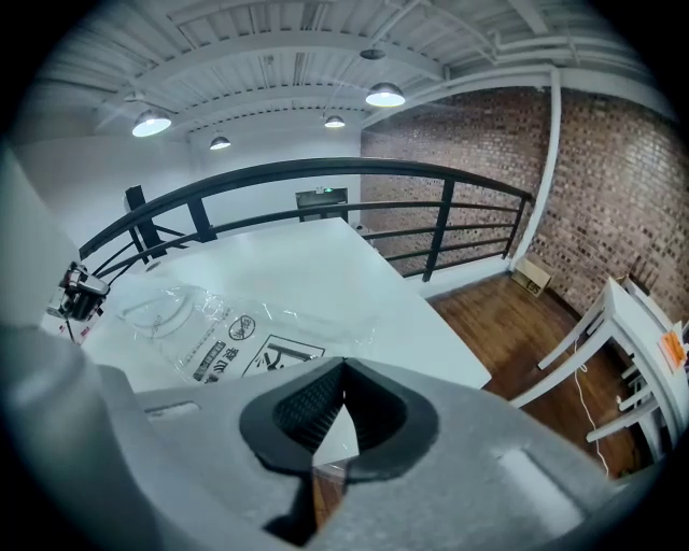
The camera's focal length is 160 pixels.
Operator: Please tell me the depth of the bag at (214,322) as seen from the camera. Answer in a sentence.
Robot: Measured from the camera, the bag at (214,322) is 205 millimeters away.
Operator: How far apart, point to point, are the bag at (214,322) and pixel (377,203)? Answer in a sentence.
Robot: The distance from the bag at (214,322) to pixel (377,203) is 857 millimeters.
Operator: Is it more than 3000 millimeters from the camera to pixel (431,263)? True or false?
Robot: false
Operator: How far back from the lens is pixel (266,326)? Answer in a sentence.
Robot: In this image, the depth of pixel (266,326) is roughly 203 millimeters.
